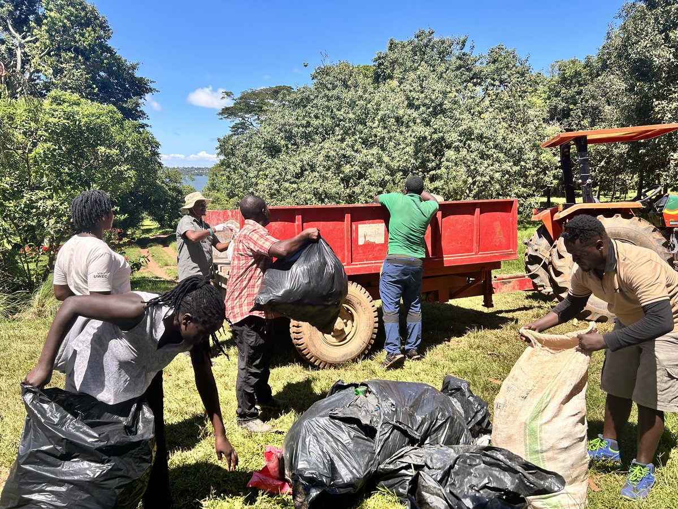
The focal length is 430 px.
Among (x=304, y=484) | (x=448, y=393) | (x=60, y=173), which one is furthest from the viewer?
(x=60, y=173)

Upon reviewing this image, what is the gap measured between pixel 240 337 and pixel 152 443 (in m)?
1.48

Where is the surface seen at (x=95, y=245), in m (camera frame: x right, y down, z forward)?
(-1.48, -0.05, 2.60)

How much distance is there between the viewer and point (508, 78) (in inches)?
1010

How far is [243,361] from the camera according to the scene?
3354 mm

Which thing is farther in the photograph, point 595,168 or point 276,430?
point 595,168

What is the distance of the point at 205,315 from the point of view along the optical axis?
6.26 ft

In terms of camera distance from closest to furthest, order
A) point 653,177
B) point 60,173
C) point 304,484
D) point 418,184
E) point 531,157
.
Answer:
point 304,484 → point 418,184 → point 60,173 → point 531,157 → point 653,177

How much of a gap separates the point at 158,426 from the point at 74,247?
1201 mm

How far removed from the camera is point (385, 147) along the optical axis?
12258 millimetres

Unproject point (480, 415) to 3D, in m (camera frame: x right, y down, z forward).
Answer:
(0.98, 1.12, 2.97)

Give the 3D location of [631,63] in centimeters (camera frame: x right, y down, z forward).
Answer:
(881, -575, 1289)

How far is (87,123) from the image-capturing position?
39.1ft

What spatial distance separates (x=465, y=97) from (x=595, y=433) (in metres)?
13.0

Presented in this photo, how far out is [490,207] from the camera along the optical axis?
5.29 metres

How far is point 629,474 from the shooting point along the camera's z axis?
253 cm

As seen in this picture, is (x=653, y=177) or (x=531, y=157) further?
(x=653, y=177)

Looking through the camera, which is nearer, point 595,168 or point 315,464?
point 315,464

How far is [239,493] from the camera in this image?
8.75ft

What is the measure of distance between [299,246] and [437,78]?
16169 millimetres

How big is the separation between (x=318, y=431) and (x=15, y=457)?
7.92 feet

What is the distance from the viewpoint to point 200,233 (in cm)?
467

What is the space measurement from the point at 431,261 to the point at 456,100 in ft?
29.7
